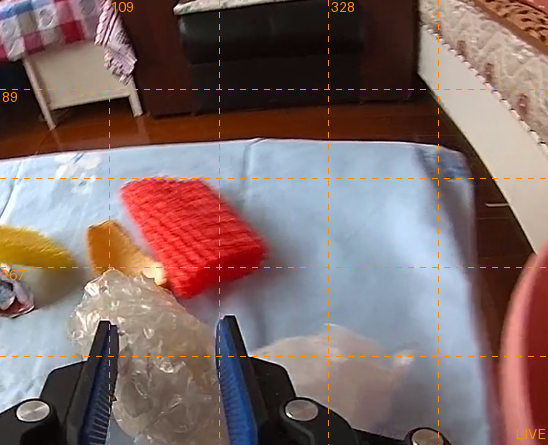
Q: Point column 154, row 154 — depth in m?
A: 0.337m, roughly.
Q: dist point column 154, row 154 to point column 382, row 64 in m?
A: Roughly 1.135m in a straight line.
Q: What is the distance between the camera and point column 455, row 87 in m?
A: I'd say 1.065m.
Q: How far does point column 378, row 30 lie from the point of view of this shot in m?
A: That's 1.196m.
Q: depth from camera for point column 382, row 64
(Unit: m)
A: 1.274m.
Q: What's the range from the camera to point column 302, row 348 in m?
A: The depth is 0.163m.
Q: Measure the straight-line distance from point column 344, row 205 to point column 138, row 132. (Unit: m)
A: Close to 1.227m.
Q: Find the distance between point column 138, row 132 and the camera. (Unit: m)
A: It's roughly 1.369m from the lens.
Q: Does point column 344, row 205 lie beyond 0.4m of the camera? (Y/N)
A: N.
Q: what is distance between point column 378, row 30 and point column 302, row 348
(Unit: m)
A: approx 1.256m
